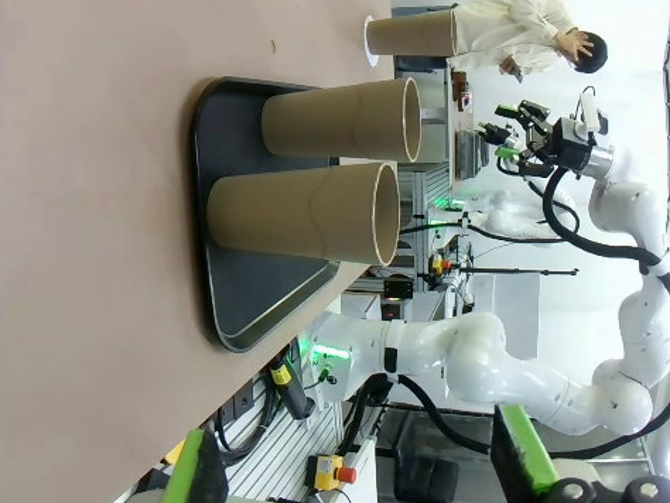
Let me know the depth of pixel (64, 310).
About 29.7 cm

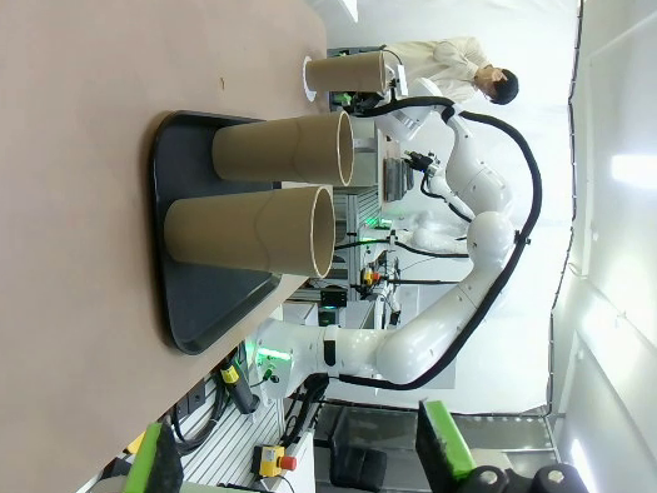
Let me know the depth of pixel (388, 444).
About 293.7 cm

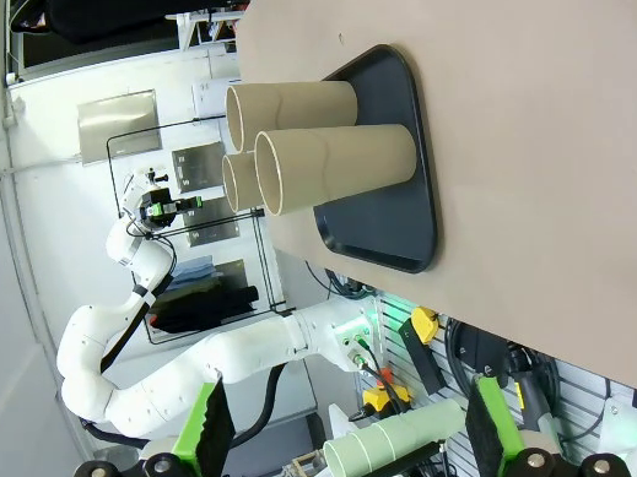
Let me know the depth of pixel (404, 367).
About 91.0 cm

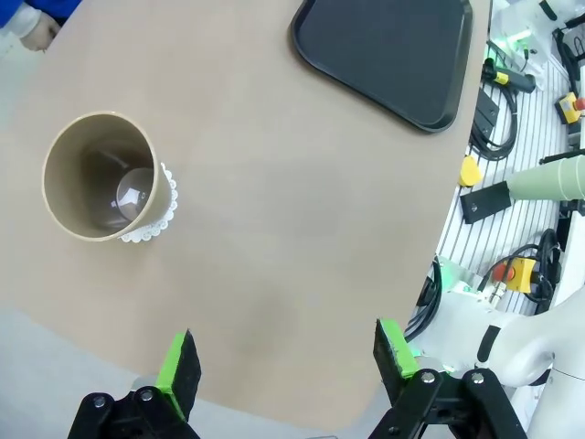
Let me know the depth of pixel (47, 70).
About 29.5 cm

